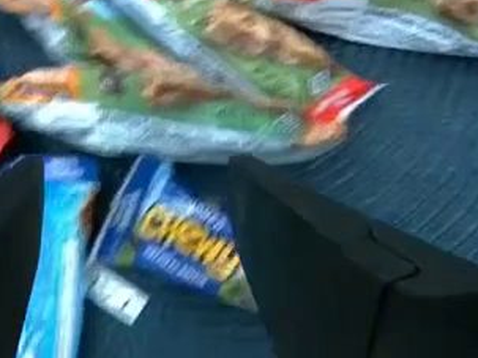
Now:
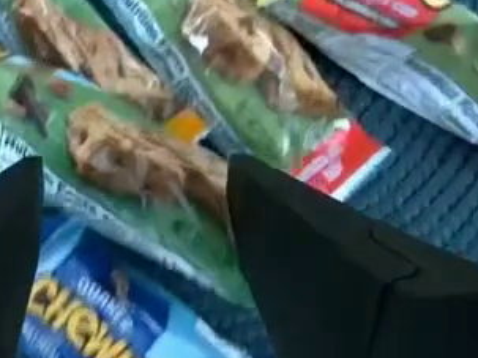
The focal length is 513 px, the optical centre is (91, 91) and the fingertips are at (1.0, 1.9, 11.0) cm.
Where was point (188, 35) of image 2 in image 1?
[211, 37]
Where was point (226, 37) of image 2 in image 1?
[235, 30]
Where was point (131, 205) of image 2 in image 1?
[189, 109]
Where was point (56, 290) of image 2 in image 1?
[163, 215]
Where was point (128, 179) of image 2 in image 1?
[183, 97]
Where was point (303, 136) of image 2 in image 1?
[309, 80]
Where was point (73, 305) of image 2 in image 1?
[178, 221]
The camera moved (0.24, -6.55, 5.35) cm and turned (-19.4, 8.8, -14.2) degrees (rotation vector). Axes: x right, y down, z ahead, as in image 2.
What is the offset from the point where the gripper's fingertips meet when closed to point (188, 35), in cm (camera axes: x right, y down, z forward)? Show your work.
Match in image 1: (211, 37)
Lens distortion: small
Corrected for the turn = (211, 37) rotated by (19.4, -8.8, 14.2) degrees = (170, -122)
Disparity in y = -122 - 35 = -157 px
Pixels from centre = -122 - 91 = -213 px
Depth = (focal length * move down - pixels from centre * move ahead) / disparity = (513 * (-6.55) - (-213) * 5.35) / (-157) = (-3360.15 - (-1139.55)) / (-157) = -2220.6 / (-157) = 14.1 cm
Right of the camera = (x - centre x) * depth / focal length = (188 - 91) * 14.1 / 513 = 2.7 cm
Down from the camera = (y - centre y) * depth / focal length = (35 - 91) * 14.1 / 513 = -1.5 cm
Offset = (right, down, depth) - fingertips = (2.7, -1.5, 14.1) - (1.0, 1.9, 11.0) = (1.7, -3.4, 3.1) cm
Between the fingers? no
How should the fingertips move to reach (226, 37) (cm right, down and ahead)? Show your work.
Match in image 1: (235, 30)
Lens distortion: small
Corrected for the turn = (235, 30) rotated by (19.4, -8.8, 14.2) degrees = (196, -122)
Disparity in y = -122 - 37 = -159 px
Pixels from centre = -122 - 91 = -213 px
Depth = (focal length * move down - pixels from centre * move ahead) / disparity = (513 * (-6.55) - (-213) * 5.35) / (-159) = (-3360.15 - (-1139.55)) / (-159) = -2220.6 / (-159) = 14.0 cm
Right of the camera = (x - centre x) * depth / focal length = (226 - 91) * 14.0 / 513 = 3.7 cm
Down from the camera = (y - centre y) * depth / focal length = (37 - 91) * 14.0 / 513 = -1.5 cm
Offset = (right, down, depth) - fingertips = (3.7, -1.5, 14.0) - (1.0, 1.9, 11.0) = (2.7, -3.4, 3.0) cm
Between the fingers? no
